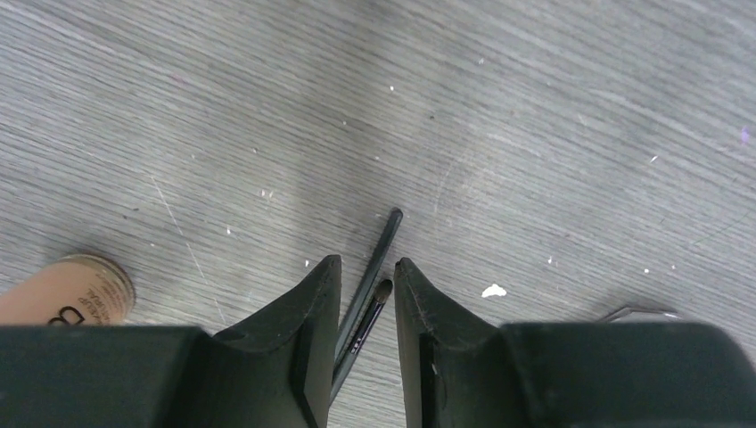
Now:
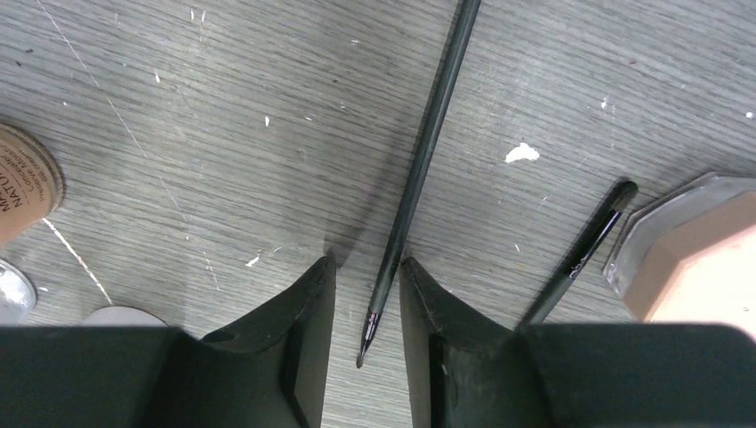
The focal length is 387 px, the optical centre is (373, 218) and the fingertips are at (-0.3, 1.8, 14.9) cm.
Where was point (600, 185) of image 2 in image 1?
[550, 314]
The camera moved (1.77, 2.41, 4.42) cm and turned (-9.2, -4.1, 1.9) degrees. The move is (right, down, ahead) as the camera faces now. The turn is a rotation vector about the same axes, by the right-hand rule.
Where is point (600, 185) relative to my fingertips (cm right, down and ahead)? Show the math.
Same point in image 1: (550, 314)
Lens distortion: small
Without the rotation = (550, 314) rotated by (9.2, 4.1, -1.9) degrees = (582, 246)
Parallax in y = 246 - 185 = 61 px
Pixels from centre = 246 - 218 = 28 px
Depth = (focal length · move down - pixels from centre · move ahead) / parallax = (387 · 2.41 - 28 · 4.42) / 61 = (932.67 - 123.76) / 61 = 808.91 / 61 = 13.3 cm
Right of the camera = (x - centre x) · depth / focal length = (600 - 373) · 13.3 / 387 = 7.8 cm
Down from the camera = (y - centre y) · depth / focal length = (185 - 218) · 13.3 / 387 = -1.1 cm
Offset = (right, down, depth) - fingertips = (7.8, -1.1, 13.3) - (-0.3, 1.8, 14.9) = (8.1, -2.9, -1.6) cm
If I closed now, would that point be between the fingertips? no
